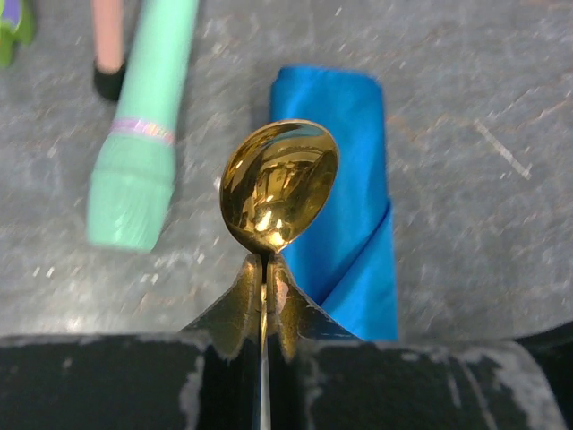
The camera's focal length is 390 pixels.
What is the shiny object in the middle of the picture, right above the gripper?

A gold spoon

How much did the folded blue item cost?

The photo can't show what it cost, so I can't tell.

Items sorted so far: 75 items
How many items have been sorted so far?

75 items

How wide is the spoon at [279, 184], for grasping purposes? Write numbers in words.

Five centimetres

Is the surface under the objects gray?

Yes, it is gray.

